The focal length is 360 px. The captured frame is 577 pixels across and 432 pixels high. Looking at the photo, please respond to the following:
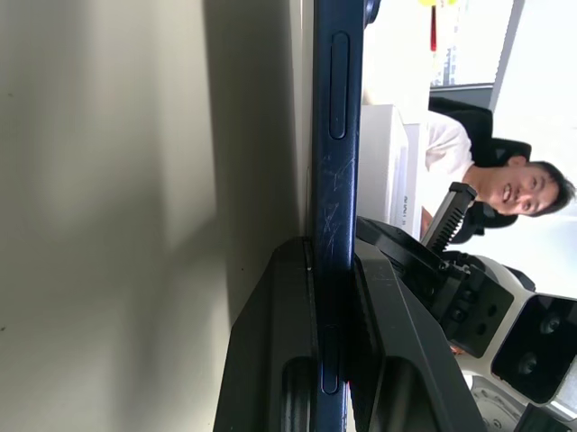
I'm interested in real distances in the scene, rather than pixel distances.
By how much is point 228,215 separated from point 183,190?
18mm

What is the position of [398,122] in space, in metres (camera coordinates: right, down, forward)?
(0.071, -0.061, 0.229)

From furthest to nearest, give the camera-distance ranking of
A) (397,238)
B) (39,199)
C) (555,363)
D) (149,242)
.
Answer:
(397,238)
(555,363)
(149,242)
(39,199)

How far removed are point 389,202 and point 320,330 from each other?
160mm

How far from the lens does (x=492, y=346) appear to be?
167 mm

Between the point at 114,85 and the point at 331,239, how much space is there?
0.053 meters

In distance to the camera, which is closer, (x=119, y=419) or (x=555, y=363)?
(x=119, y=419)

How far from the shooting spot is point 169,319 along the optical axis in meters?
0.083

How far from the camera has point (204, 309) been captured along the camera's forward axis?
0.302 feet

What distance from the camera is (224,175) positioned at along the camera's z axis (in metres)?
0.097

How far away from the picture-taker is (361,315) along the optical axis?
0.067 m

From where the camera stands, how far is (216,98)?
0.306ft

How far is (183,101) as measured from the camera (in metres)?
0.084

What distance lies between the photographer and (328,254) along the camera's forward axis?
0.075m

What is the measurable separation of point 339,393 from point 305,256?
1.27 inches

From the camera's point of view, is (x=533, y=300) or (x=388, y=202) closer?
(x=533, y=300)

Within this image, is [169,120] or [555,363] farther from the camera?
[555,363]

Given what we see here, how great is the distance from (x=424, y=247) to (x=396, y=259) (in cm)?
1.7

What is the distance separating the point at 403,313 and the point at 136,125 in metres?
0.064

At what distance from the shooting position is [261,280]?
0.079 meters

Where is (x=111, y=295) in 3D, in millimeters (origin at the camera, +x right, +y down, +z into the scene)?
(-35, 16, 71)

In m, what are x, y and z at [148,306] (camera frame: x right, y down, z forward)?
(-0.031, 0.020, 0.078)

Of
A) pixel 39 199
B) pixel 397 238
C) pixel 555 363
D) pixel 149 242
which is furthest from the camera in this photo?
pixel 397 238
